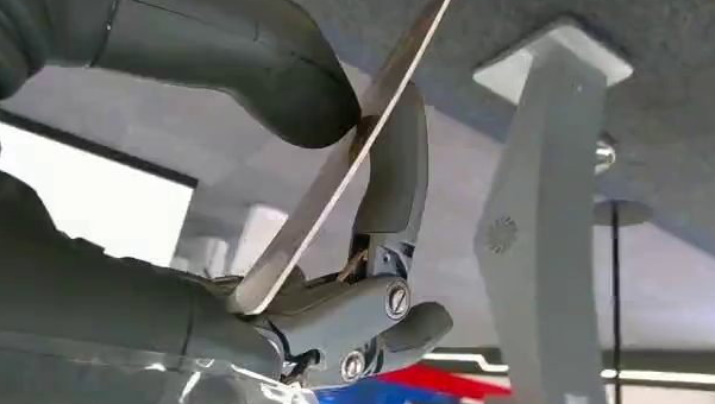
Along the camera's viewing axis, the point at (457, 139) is 1.83 m out.
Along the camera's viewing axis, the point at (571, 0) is 1.16 m out.
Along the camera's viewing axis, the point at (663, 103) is 1.48 m out.
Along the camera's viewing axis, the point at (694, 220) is 2.20 m out.
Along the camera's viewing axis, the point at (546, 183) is 1.18 m out.
